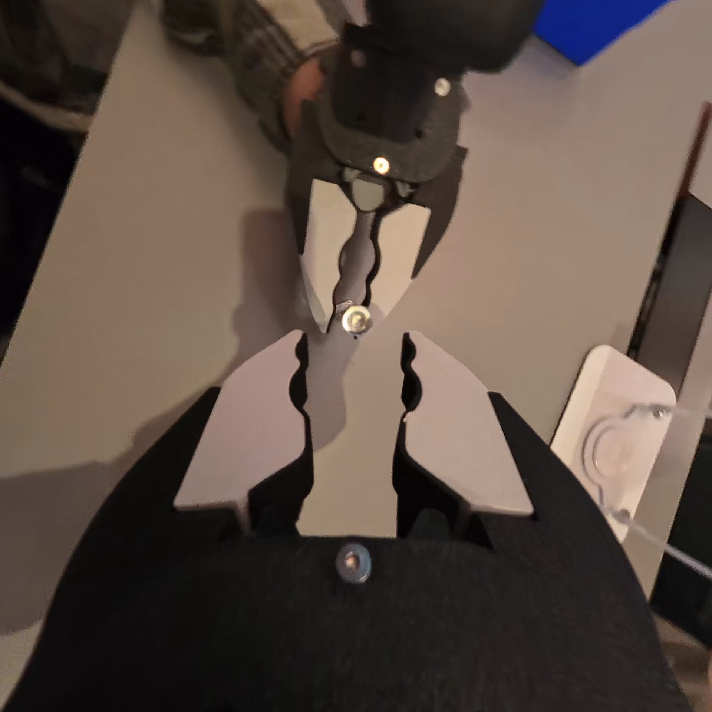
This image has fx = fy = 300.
Question: The spot at (214, 438) vs the spot at (307, 605): is the first one farther from the camera?
Answer: yes

Question: Checking: how far is the spot at (545, 302) from my camera right now in cm? Reply in plain English.
Answer: The distance between the lens and the spot at (545, 302) is 33.9 centimeters.

Question: What is the distance between the camera and the spot at (646, 527) in cm? Reply in plain English.
Answer: The estimated depth of the spot at (646, 527) from the camera is 40.0 centimeters.

Question: Has the spot at (621, 477) got more than 70 centimeters of space between it and the camera?
Answer: no

Question: Now determine: the spot at (348, 445) or the spot at (460, 621), which is farther from the camera? Reply in plain English.
Answer: Of the pair the spot at (348, 445) and the spot at (460, 621), the one farther out is the spot at (348, 445).

Question: For the log: distance between the spot at (348, 445) and the spot at (621, 477) in cm? Reply in plain English.
Answer: Measured in 3D, the distance from the spot at (348, 445) to the spot at (621, 477) is 35.6 centimeters.

Question: How far apart are the spot at (214, 438) and the spot at (646, 527) in real space, point to point in cm? Reply in plain English.
Answer: The actual distance between the spot at (214, 438) and the spot at (646, 527) is close to 57.4 centimeters.

Question: How long would a straight line from the spot at (460, 621) to the spot at (545, 302) be in cm? Reply in plain English.
Answer: The distance separating the spot at (460, 621) and the spot at (545, 302) is roughly 37.0 centimeters.

